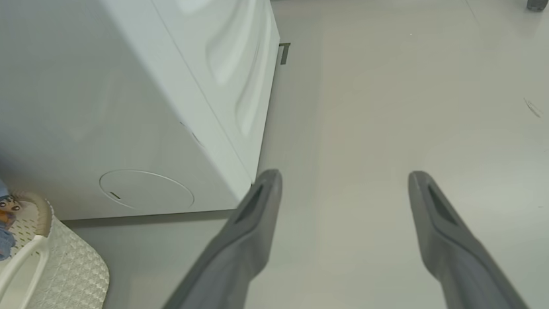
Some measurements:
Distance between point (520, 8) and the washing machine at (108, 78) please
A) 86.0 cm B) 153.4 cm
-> A
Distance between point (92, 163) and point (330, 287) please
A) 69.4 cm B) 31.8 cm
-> B
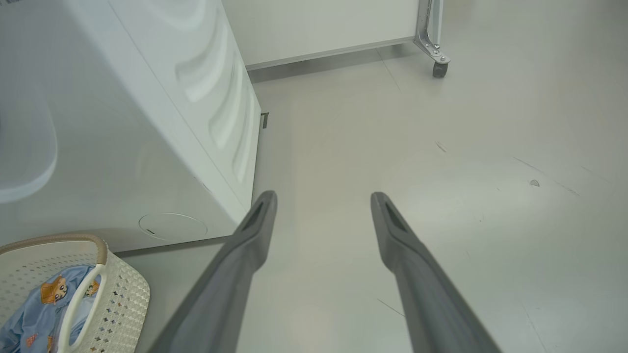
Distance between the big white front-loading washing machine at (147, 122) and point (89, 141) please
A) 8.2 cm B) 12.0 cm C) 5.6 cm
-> A
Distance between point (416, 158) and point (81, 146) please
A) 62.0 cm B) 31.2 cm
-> A
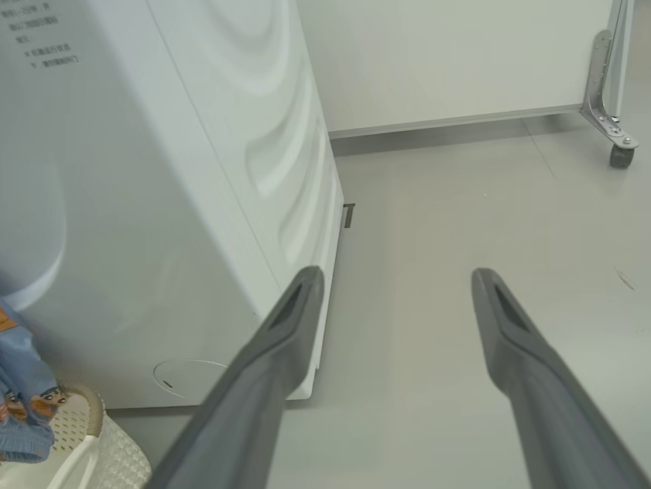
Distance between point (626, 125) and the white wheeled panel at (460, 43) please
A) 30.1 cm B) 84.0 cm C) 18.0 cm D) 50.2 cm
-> D
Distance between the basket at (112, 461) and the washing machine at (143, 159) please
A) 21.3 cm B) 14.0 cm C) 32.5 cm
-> C
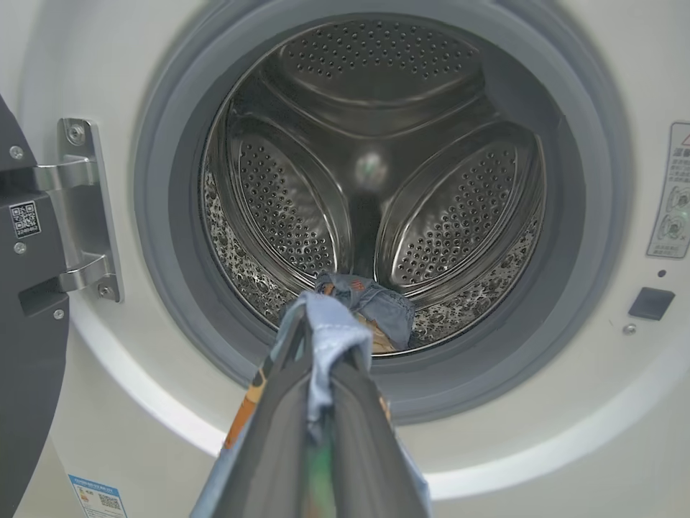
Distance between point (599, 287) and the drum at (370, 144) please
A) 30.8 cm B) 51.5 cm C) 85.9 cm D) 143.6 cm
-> A
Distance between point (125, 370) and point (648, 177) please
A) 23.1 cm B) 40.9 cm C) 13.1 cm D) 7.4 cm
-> B
